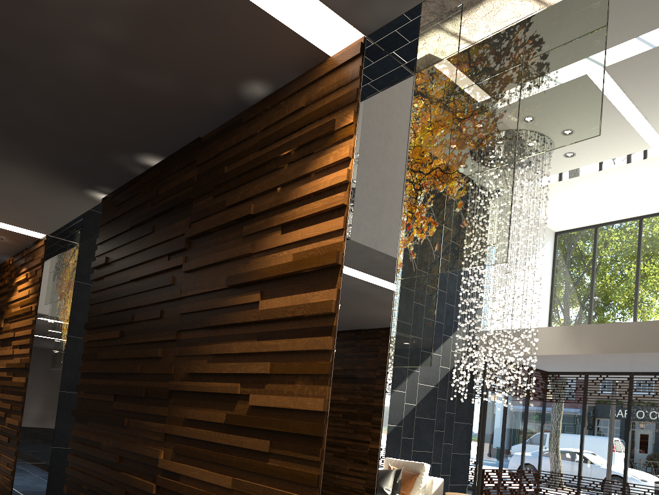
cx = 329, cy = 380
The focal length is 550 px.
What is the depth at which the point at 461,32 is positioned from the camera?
2.12 m

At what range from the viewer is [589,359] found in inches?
386

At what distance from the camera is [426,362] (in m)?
3.32

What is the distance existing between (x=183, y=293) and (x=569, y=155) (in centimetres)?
827

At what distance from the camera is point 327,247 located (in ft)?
7.20

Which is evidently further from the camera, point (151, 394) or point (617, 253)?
point (617, 253)

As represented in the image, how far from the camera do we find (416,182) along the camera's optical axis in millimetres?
3560

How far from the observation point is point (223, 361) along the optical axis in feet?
8.77

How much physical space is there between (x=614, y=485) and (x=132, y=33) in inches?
440

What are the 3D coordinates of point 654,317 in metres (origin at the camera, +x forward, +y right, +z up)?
(10.66, 6.24, 1.22)

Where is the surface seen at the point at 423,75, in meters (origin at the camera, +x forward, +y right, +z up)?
(3.63, 0.61, 1.99)

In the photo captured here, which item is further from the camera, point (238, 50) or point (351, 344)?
point (238, 50)

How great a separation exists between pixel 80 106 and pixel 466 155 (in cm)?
217

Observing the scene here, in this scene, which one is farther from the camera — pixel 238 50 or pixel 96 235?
pixel 96 235

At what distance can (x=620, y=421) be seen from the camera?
428 inches

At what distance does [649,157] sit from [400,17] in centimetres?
859

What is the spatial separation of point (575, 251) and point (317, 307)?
37.6 ft

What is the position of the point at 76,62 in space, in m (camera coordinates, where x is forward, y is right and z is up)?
(2.56, -1.17, 1.47)

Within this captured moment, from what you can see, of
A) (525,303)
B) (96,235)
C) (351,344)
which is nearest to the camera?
(351,344)

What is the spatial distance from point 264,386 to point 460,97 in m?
2.28

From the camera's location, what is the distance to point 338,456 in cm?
212

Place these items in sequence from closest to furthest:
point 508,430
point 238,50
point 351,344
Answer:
point 351,344 < point 238,50 < point 508,430

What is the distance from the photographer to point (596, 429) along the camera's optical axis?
11203 millimetres
